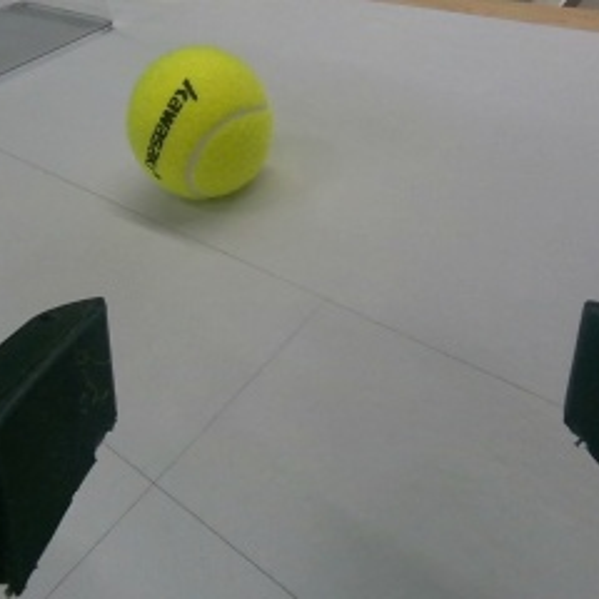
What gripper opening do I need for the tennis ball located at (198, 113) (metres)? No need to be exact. I'd put it at 0.06 m.
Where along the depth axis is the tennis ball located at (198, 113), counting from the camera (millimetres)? The camera is 223 mm from the tennis ball located at (198, 113).
